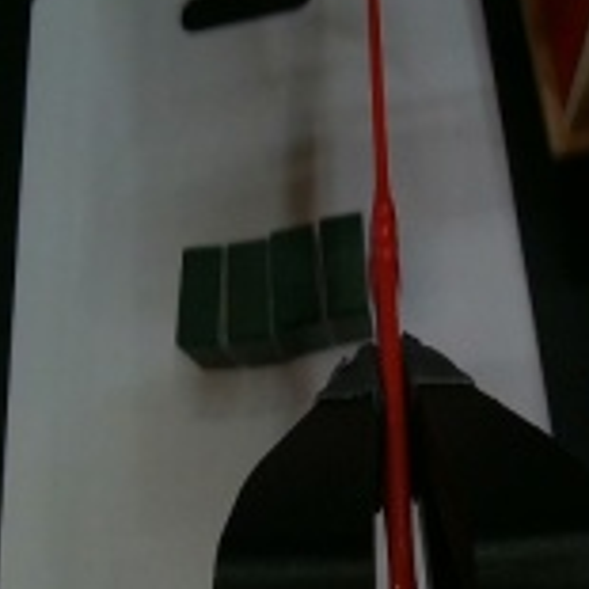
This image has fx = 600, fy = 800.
Prompt: In this picture, how far from the camera is the spot at (431, 150)?
Response: about 32.6 centimeters

Prompt: Find the depth of the spot at (305, 404).
Response: about 30.2 centimeters

Prompt: distance between the spot at (404, 499) and the spot at (514, 446)?
Response: about 2.3 centimeters

Prompt: The spot at (404, 499) — depth?
Response: about 10.3 centimeters

Prompt: How much distance separates the camera from the spot at (131, 233)?
Response: about 34.8 centimeters

Prompt: Depth of the spot at (275, 313) from the viewer?
Response: about 28.2 centimeters

